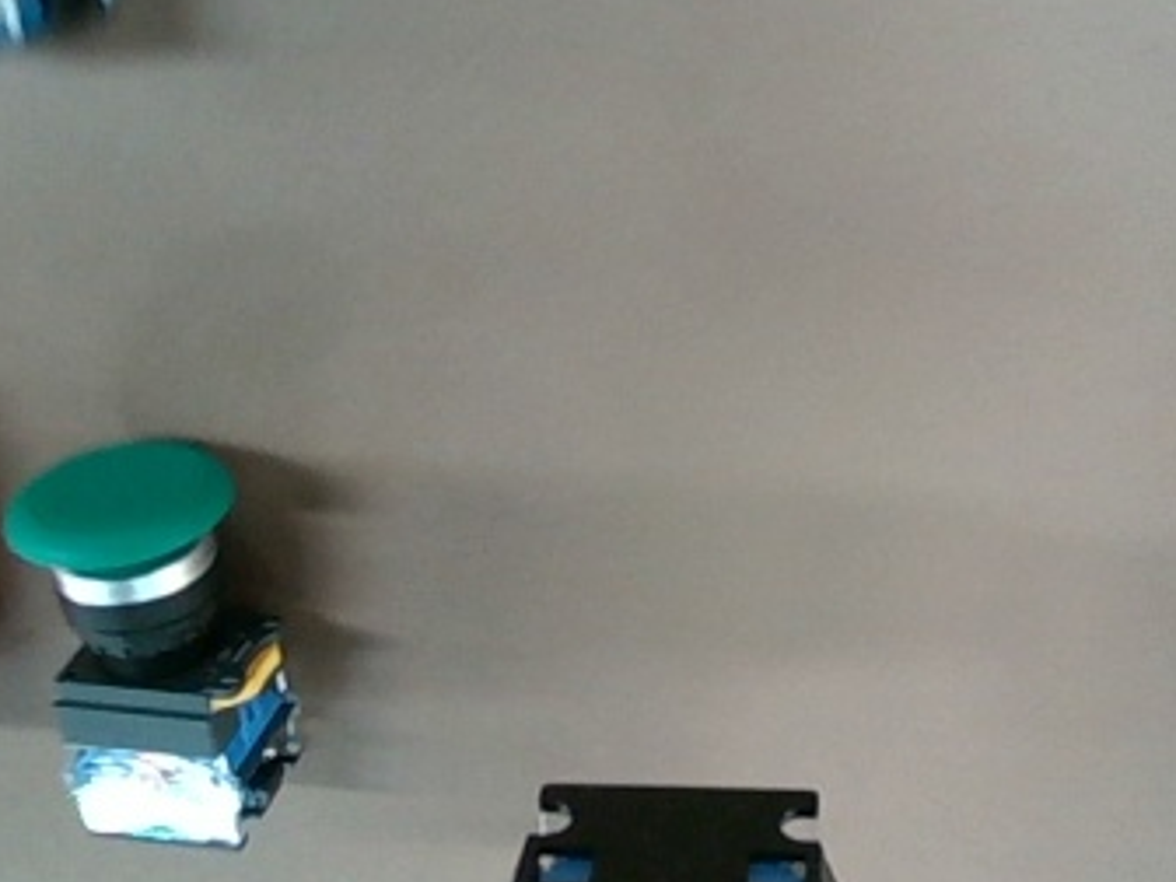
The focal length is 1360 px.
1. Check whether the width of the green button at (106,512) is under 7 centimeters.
yes
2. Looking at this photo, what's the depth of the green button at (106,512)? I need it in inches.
9.6
